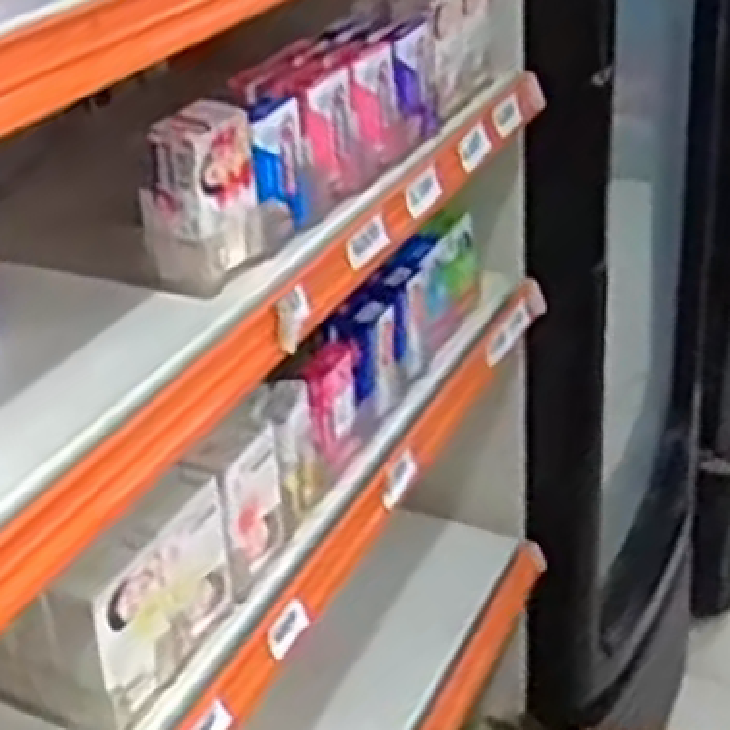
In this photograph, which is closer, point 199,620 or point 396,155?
point 199,620

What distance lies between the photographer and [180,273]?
2.343 ft

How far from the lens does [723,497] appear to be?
6.659ft

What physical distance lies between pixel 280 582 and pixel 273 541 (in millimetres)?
28

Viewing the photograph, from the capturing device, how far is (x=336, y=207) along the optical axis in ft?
2.656

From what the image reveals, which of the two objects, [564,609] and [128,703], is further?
[564,609]

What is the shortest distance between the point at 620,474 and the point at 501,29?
0.883m

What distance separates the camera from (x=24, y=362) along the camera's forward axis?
72.9 cm

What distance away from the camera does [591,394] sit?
1.325 meters

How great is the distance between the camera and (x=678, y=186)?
1719mm

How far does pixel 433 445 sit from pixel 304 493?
0.158 m

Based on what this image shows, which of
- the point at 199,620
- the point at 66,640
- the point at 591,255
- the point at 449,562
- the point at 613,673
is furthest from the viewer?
the point at 613,673

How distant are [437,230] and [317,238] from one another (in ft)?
0.933

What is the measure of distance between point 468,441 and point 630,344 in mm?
573

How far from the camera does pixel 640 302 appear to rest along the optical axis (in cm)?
181.9

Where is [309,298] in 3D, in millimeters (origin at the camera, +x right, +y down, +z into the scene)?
(-34, -41, 749)

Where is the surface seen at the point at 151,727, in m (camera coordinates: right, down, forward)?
(-0.122, 0.206, 0.700)

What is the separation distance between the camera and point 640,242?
1814mm

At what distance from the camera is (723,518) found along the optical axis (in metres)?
2.016

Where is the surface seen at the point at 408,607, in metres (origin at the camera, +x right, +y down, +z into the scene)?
(0.046, 0.265, 1.364)

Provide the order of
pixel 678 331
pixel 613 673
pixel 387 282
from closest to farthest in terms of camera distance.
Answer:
pixel 387 282, pixel 613 673, pixel 678 331

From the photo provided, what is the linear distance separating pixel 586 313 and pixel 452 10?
39.3cm

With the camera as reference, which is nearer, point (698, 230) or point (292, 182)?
point (292, 182)
